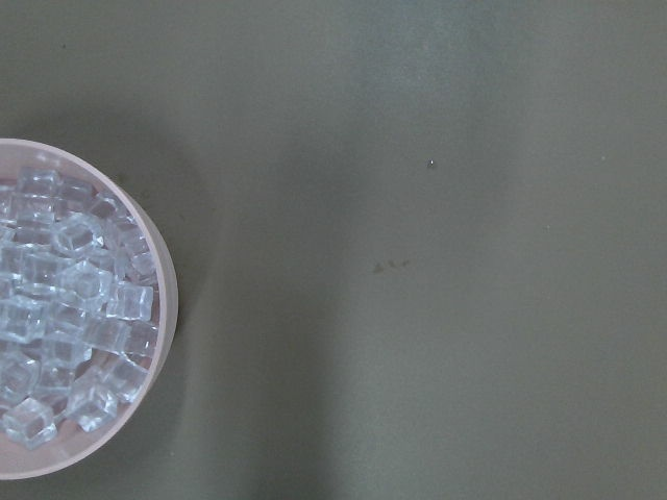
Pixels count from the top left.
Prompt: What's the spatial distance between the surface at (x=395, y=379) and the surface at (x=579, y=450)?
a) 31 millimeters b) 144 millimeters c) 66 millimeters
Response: b)

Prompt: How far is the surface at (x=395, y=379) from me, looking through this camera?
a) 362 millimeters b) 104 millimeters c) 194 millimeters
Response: a)

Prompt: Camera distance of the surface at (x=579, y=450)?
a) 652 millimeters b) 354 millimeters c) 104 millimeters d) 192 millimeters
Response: b)

